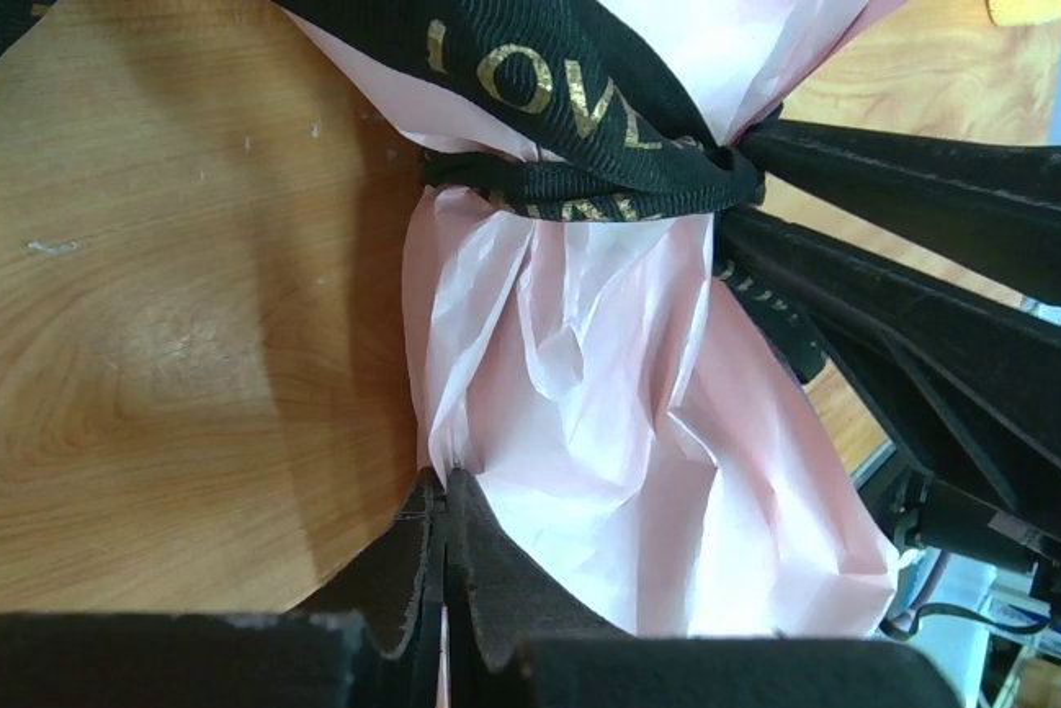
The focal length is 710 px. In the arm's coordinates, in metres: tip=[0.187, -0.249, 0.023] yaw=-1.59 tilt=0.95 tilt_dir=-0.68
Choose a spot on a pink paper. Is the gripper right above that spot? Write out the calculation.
Pink paper: at (608, 396)
Where the gripper would land: (389, 461)
Error right in the picture ≈ 0.022 m
Error up in the picture ≈ 0.019 m
Picture right, in the arm's axes = (cos(yaw), sin(yaw)) = (cos(-1.59), sin(-1.59)) = (-0.019, -1.000)
Picture up, in the arm's axes = (-sin(yaw), cos(yaw)) = (1.000, -0.019)
Move = error right × picture right + error up × picture up = 0.022 × (-0.019, -1.000) + 0.019 × (1.000, -0.019) = (0.019, -0.022) m
New position = tip + move = (0.187, -0.249) + (0.019, -0.022) = (0.206, -0.271) m
Distance to move = √(0.019² + (-0.022)²) = 0.029 m
Lined up (within 0.02 m)? 0.029 ≥ 0.02, so no
